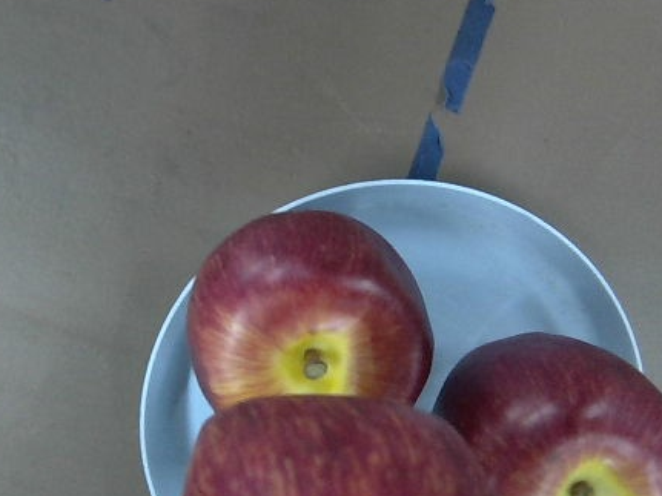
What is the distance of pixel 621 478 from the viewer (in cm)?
19.9

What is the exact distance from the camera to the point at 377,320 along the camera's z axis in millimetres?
192

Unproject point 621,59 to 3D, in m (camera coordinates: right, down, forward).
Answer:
(0.100, -0.065, 0.253)

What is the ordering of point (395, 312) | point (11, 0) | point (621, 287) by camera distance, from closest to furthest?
point (395, 312) → point (11, 0) → point (621, 287)

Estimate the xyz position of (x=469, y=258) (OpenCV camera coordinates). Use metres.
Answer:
(0.049, 0.004, 0.254)

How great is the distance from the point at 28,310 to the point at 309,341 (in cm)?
12.4

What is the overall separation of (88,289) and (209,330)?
8.4cm

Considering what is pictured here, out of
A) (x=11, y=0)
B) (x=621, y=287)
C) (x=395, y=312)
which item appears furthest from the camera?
(x=621, y=287)

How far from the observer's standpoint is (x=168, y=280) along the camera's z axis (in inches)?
10.09

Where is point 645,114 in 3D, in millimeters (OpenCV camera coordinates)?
(109, -46, 256)

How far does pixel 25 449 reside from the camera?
0.864 feet

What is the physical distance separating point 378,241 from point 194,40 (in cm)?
10.1

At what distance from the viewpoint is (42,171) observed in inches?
9.75

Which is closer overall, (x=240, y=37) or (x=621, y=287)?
(x=240, y=37)

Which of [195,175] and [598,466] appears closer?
[598,466]

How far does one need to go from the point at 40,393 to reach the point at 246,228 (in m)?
0.119

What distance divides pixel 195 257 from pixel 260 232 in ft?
0.213

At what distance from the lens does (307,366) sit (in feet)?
0.626

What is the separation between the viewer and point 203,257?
0.256 metres

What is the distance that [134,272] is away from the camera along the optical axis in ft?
0.838

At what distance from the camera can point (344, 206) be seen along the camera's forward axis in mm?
245

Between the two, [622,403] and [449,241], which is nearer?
[622,403]

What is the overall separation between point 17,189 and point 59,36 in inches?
2.20
